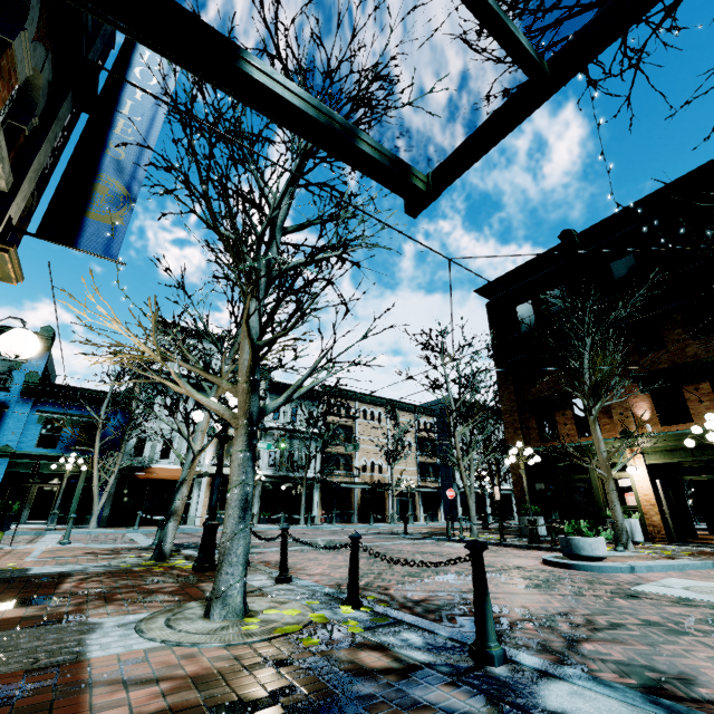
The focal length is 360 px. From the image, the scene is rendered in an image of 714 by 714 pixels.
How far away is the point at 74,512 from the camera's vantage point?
2078 cm

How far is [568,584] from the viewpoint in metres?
6.77

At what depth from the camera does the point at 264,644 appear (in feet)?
10.8

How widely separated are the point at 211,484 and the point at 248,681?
84.9 ft

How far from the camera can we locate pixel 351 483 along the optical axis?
106 ft

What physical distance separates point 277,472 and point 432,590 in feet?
79.0

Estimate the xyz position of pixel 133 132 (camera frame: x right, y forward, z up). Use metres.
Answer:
(-3.12, 4.98, 3.14)

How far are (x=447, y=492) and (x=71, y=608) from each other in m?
14.2

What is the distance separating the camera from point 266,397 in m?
29.2

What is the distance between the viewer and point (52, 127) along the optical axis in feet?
14.0

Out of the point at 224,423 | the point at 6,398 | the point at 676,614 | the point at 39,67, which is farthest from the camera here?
the point at 6,398

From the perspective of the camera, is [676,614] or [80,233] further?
[676,614]

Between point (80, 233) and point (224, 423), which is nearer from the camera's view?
point (80, 233)

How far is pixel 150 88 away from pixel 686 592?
1184cm

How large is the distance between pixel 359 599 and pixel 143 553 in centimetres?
767

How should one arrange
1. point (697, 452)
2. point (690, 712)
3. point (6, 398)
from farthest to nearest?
1. point (6, 398)
2. point (697, 452)
3. point (690, 712)

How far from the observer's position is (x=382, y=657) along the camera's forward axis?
3.03 metres

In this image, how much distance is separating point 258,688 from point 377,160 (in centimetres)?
360

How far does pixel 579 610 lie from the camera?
4957 millimetres

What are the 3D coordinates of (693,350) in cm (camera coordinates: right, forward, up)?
(1295, 1374, 24)

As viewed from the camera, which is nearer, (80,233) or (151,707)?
(151,707)

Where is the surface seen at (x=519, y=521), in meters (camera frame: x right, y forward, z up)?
(7.96, 17.50, -8.07)

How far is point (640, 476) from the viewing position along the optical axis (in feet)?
46.1
